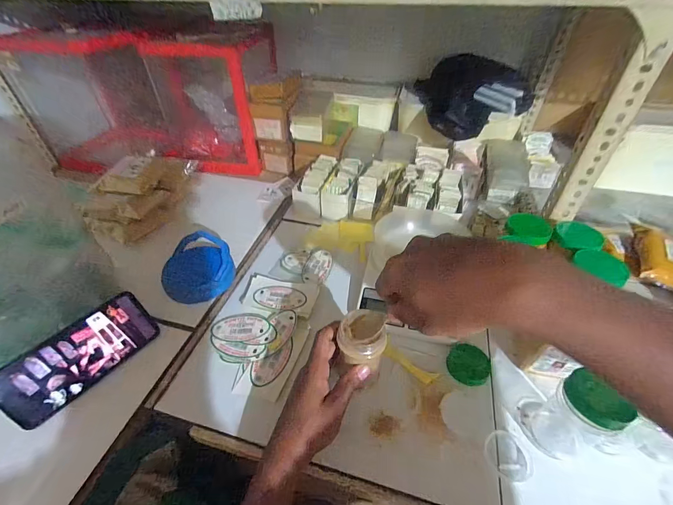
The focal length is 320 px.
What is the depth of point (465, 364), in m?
0.42
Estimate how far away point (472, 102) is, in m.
0.62
